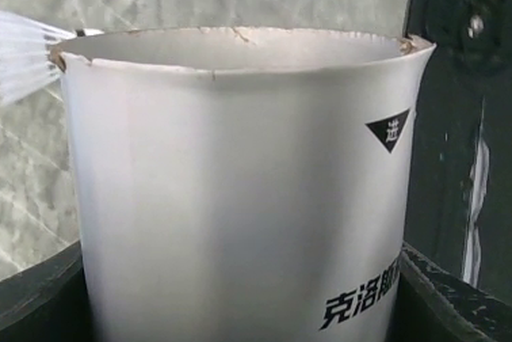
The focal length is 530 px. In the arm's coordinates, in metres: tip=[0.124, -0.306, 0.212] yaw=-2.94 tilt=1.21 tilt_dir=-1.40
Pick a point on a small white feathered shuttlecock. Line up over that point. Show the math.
Small white feathered shuttlecock: at (20, 41)
Where the gripper would land: (254, 236)
Gap right in the picture ≈ -0.168 m
Gap up in the picture ≈ 0.179 m
Picture right, in the arm's axes = (cos(yaw), sin(yaw)) = (cos(-2.94), sin(-2.94)) = (-0.980, -0.200)
Picture up, in the arm's axes = (-sin(yaw), cos(yaw)) = (0.200, -0.980)
Move = gap right × picture right + gap up × picture up = -0.168 × (-0.980, -0.200) + 0.179 × (0.200, -0.980) = (0.200, -0.142) m
Target = tip + move = (0.124, -0.306) + (0.200, -0.142) = (0.324, -0.448) m
Length of the move = √(0.200² + (-0.142)²) = 0.245 m
Lined up before moving (within 0.02 m)? 0.245 ≥ 0.02, so no
